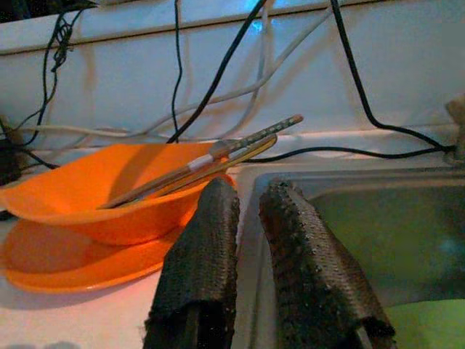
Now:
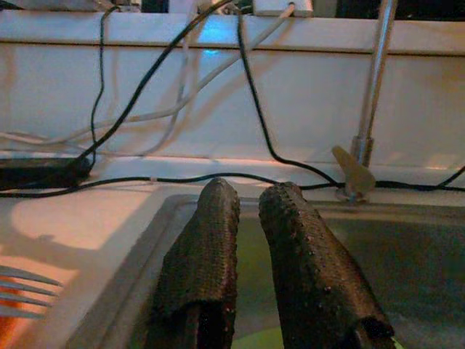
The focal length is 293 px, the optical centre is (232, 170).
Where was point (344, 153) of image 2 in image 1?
[461, 109]
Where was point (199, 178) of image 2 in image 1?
[283, 155]
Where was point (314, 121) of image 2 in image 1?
[412, 78]
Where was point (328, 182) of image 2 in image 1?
[432, 146]
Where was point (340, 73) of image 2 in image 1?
[444, 16]
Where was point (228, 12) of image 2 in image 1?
out of view
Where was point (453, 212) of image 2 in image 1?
out of view
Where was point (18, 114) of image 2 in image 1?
[102, 111]
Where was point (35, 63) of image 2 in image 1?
[113, 58]
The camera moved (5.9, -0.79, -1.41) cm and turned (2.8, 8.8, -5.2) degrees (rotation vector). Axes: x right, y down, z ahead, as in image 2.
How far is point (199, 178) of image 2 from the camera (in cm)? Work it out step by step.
Match in image 1: (283, 155)
Lens distortion: small
With the camera's turn undone = (283, 155) rotated by (-2.8, -8.8, 5.2) degrees = (238, 172)
Disparity in x = 238 - 199 = 39 px
Pixels from centre = 238 - 232 = 6 px
Depth = (focal length × move right - pixels from centre × move ahead) / disparity = (293 × 5.9 - 6 × (-1.41)) / 39 = (1728.7 - (-8.46)) / 39 = 1737.16 / 39 = 44.5 cm
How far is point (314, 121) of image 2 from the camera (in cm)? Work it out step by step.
Match in image 1: (412, 78)
Lens distortion: small
With the camera's turn undone = (412, 78) rotated by (-2.8, -8.8, 5.2) degrees = (359, 113)
Disparity in x = 359 - 314 = 45 px
Pixels from centre = 359 - 232 = 127 px
Depth = (focal length × move right - pixels from centre × move ahead) / disparity = (293 × 5.9 - 127 × (-1.41)) / 45 = (1728.7 - (-179.07)) / 45 = 1907.77 / 45 = 42.4 cm
